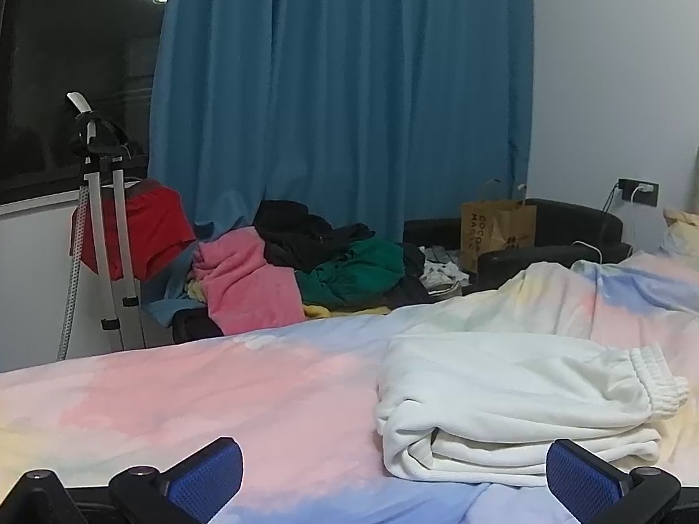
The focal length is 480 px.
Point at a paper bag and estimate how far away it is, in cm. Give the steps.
Pixel: (496, 224)
Edge pixels: (460, 235), (534, 237)
Size in the image = sqrt((534 - 460)^2 + (237 - 235)^2) = 74 px
Actual size ≈ 30.7 cm
Depth = focal length * actual size / size in the image = 480 * 30.7 / 74 = 199.1 cm
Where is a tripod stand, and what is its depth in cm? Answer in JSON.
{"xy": [100, 218], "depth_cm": 106.2}
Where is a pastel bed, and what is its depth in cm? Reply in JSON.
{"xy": [138, 414], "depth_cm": 54.5}
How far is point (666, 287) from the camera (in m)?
1.010
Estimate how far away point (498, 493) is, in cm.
46.1
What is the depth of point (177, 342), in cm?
142.4
